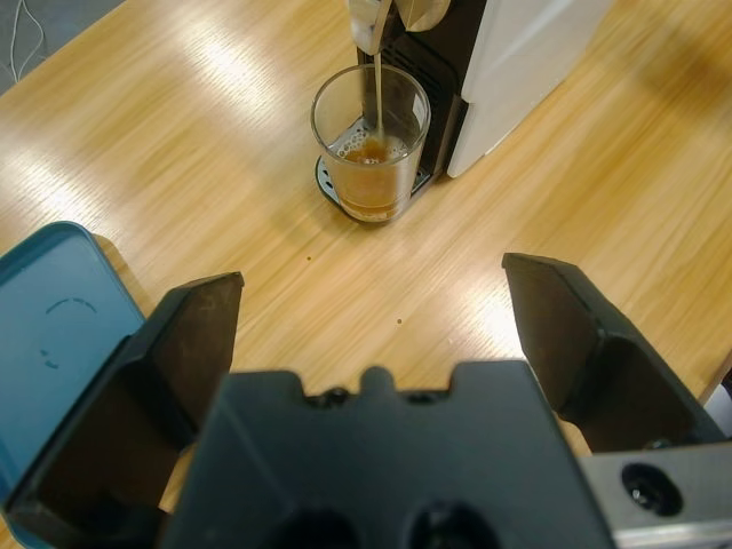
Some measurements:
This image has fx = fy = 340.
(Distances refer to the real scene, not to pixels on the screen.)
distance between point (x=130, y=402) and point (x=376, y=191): 20 centimetres
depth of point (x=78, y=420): 6 centimetres
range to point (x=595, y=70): 34 centimetres
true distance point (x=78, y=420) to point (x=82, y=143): 39 centimetres
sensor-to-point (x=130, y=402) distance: 7 centimetres
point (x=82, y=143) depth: 33 centimetres
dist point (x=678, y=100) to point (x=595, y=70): 9 centimetres
